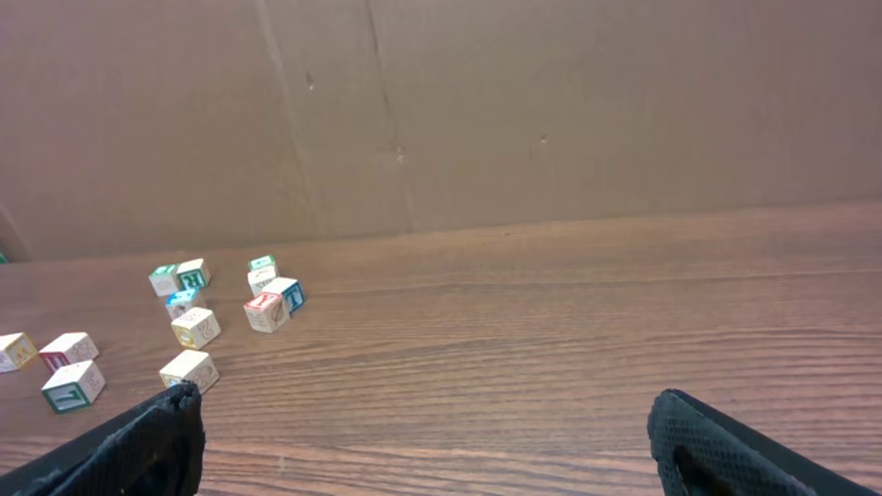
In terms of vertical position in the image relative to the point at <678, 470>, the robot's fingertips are further up.
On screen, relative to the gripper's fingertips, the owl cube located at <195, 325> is higher.
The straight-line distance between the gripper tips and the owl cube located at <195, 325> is 43.8 cm.
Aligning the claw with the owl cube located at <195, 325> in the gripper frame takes 24.9 cm left and 19.1 cm down.
